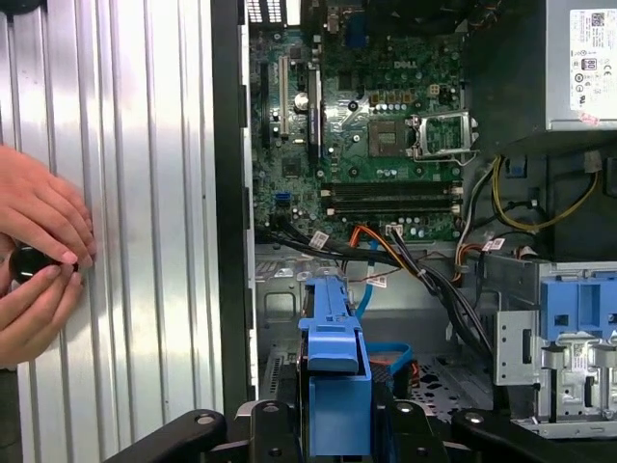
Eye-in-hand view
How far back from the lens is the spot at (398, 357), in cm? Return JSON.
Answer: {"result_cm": 28.9}
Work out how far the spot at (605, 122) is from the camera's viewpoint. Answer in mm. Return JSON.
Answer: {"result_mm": 301}
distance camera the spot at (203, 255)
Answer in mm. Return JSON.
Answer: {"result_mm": 458}
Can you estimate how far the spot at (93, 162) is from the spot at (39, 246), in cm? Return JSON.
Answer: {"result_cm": 11.8}
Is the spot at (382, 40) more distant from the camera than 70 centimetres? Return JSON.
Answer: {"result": false}
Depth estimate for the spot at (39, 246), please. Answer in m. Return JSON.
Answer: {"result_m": 0.391}
